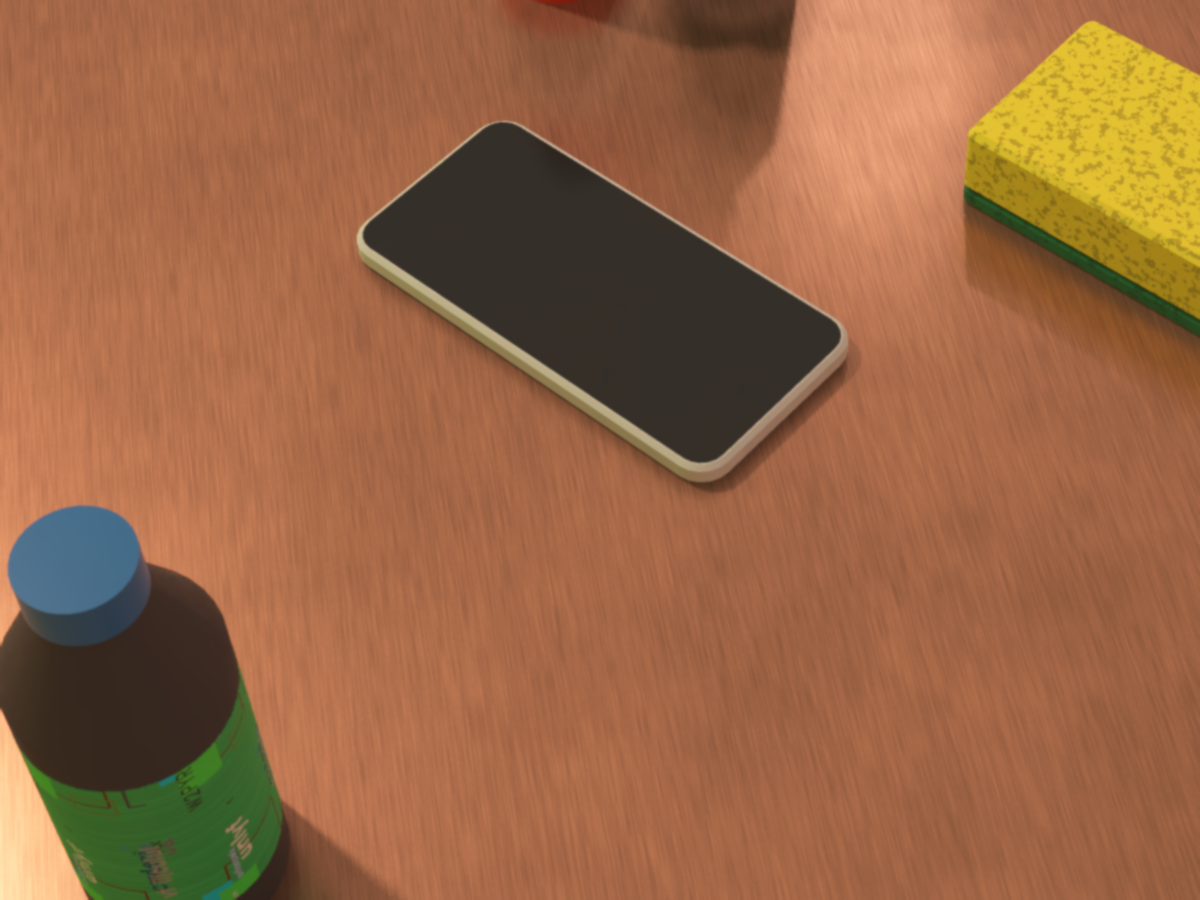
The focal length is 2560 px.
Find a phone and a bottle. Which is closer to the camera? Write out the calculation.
Phone: at (604, 299), depth ≈ 78.7 cm
Bottle: at (136, 719), depth ≈ 59.2 cm
Comparison: 59.2 < 78.7
Answer: bottle
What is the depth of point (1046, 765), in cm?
68.9
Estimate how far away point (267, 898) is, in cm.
67.6
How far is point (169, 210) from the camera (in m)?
0.832
